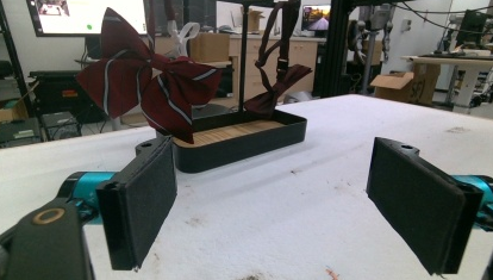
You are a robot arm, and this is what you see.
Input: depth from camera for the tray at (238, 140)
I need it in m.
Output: 0.302 meters.
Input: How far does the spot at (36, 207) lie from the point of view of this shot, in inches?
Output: 8.6 inches.
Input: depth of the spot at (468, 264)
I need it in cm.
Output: 17.3 centimeters.
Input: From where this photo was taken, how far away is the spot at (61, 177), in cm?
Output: 26.8 centimeters.
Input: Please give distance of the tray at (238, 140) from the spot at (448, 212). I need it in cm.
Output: 24.7 centimeters.
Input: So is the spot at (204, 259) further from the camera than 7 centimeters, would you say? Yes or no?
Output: Yes.
